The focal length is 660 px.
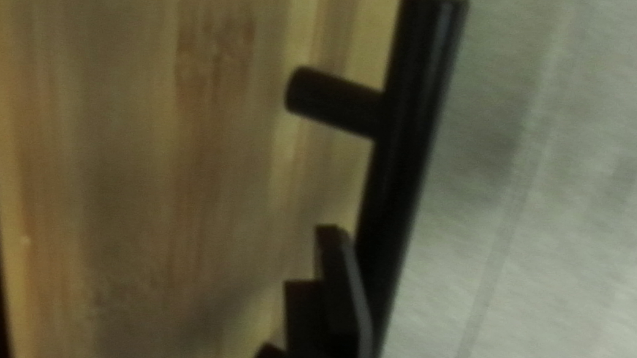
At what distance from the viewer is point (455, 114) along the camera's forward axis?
0.702ft

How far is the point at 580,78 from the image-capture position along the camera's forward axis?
19.4cm

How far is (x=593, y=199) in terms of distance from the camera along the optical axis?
20.1 cm

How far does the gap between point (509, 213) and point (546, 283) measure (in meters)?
0.026

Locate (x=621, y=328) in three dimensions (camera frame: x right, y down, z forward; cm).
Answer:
(9.5, 4.7, 20.8)

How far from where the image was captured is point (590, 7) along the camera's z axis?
7.38 inches

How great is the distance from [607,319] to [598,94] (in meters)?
0.071

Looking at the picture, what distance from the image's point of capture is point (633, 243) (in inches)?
7.84

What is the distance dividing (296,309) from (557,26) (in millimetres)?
117

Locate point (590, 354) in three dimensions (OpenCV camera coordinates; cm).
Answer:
(8.9, 5.8, 21.5)

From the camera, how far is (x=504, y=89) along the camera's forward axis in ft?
0.671

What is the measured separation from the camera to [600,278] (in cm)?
20.7

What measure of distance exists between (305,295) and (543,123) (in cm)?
10.5

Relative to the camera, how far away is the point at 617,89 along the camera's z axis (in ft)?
0.622

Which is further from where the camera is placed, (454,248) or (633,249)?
(454,248)

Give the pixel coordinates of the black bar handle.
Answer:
(419, 88)

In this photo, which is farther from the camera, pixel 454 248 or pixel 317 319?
pixel 454 248

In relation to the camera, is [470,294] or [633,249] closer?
[633,249]
